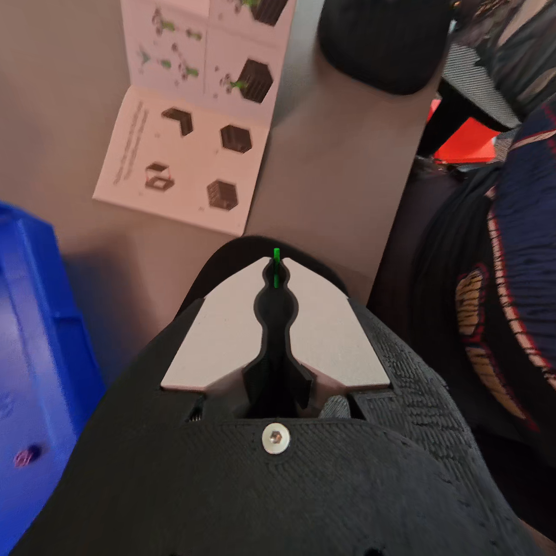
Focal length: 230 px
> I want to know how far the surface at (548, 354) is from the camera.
about 11.1cm
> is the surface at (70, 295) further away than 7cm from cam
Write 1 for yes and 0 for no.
1
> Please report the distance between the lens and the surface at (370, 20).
about 21.5cm
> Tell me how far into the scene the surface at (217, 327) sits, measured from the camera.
about 8.2cm
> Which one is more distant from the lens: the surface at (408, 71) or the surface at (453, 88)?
the surface at (453, 88)
